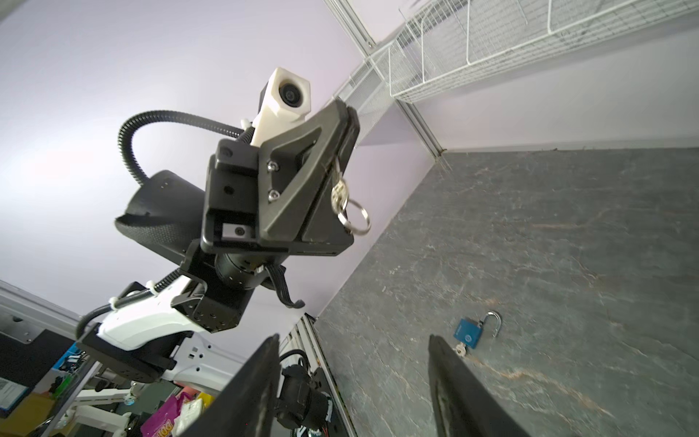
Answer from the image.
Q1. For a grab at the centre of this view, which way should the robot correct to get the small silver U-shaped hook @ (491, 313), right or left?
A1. right

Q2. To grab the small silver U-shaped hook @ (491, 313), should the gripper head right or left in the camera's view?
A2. right

